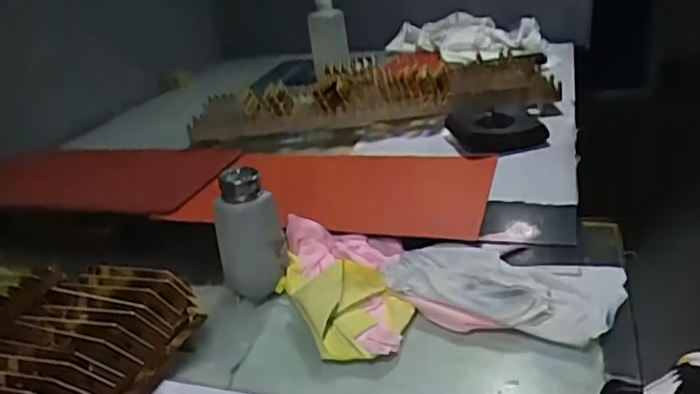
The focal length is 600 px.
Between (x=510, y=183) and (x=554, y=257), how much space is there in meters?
0.235

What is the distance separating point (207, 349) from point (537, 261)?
1.086ft

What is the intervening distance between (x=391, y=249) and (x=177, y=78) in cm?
103.6

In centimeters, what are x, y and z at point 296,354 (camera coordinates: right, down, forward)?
(-4.7, 13.9, 53.2)

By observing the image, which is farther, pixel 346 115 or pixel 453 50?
pixel 453 50

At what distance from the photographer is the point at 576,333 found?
51.0 cm

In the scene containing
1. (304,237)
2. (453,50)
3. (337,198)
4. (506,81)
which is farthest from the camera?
(453,50)

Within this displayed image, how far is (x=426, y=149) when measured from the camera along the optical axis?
889 millimetres

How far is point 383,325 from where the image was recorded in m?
0.545

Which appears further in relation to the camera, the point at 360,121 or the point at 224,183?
the point at 360,121

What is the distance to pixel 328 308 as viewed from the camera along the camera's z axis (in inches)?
21.91

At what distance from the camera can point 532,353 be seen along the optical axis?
0.494m

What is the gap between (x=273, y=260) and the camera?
1.975 feet

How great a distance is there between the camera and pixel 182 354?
1.771 feet

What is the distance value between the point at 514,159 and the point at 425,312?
0.317 metres

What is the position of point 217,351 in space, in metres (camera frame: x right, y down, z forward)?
(-0.121, 0.141, 0.550)

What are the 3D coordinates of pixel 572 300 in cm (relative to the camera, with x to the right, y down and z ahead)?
(19.9, 9.3, 54.1)

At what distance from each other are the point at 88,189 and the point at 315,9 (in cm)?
62.5

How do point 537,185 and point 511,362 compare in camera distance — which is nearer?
point 511,362

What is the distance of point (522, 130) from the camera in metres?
0.788

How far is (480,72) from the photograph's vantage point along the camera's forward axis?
0.982 m

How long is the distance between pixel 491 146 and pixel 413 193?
0.478ft

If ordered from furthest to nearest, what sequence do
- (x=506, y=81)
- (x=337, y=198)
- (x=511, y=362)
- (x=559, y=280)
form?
(x=506, y=81)
(x=337, y=198)
(x=559, y=280)
(x=511, y=362)
